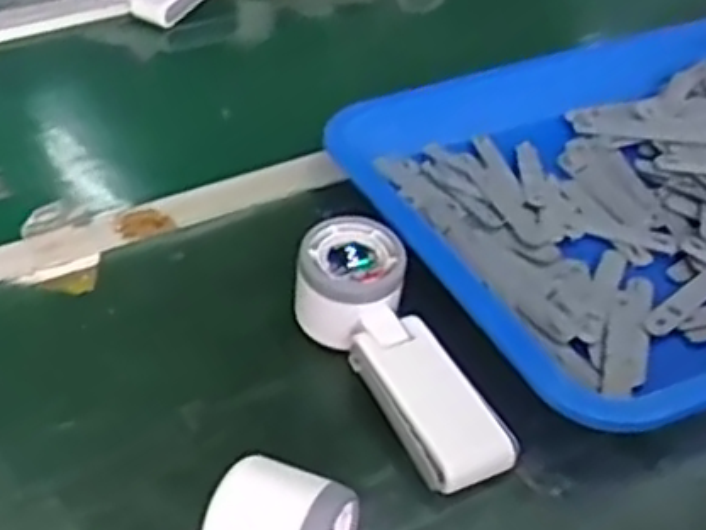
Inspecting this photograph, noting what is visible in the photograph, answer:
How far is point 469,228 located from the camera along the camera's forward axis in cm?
62.3

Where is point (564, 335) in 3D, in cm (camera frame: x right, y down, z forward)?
(11.5, 4.2, 55.5)

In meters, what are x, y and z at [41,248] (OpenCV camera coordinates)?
(-0.203, -0.009, 0.628)

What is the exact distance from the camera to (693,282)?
601 millimetres

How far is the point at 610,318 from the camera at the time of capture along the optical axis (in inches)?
22.49

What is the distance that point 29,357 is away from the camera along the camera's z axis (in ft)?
1.775

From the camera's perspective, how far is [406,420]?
490 mm

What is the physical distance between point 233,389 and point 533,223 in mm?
215

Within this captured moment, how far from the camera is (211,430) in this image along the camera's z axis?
0.518m

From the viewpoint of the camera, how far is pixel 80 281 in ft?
1.996

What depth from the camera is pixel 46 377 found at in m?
0.533

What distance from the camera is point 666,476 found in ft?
1.630

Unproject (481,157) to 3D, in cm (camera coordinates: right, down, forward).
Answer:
(8.5, -7.0, 70.0)
